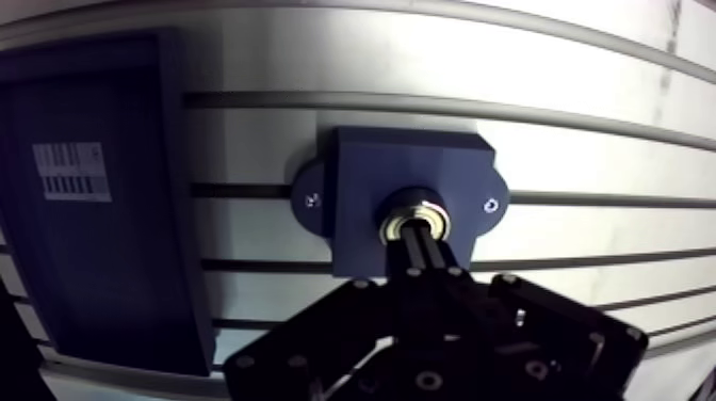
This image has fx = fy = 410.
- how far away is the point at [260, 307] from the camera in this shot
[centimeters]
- 25.4cm
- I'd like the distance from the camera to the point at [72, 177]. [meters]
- 0.195m
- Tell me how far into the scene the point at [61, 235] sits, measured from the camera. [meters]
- 0.213m
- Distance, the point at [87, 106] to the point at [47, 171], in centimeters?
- 5.3cm
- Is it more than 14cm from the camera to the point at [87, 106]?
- Yes
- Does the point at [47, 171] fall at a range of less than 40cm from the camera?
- Yes
